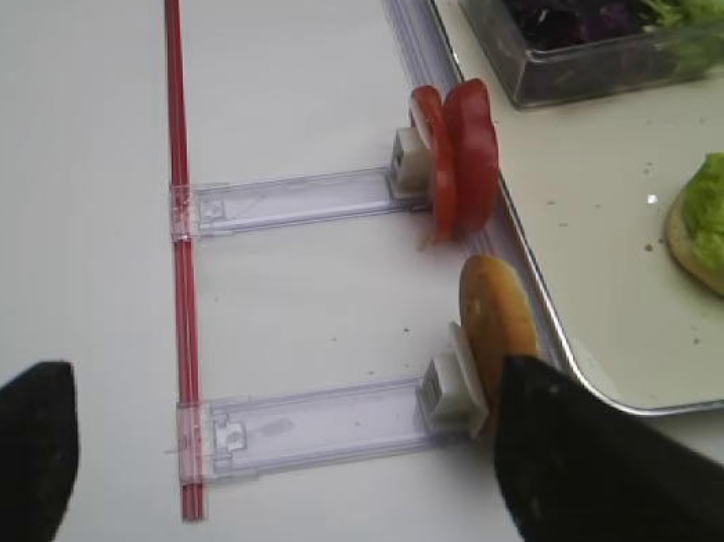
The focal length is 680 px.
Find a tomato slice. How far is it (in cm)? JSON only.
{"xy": [427, 109], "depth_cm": 36.6}
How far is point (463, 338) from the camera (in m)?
0.300
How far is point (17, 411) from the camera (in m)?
0.097
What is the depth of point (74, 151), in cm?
43.9
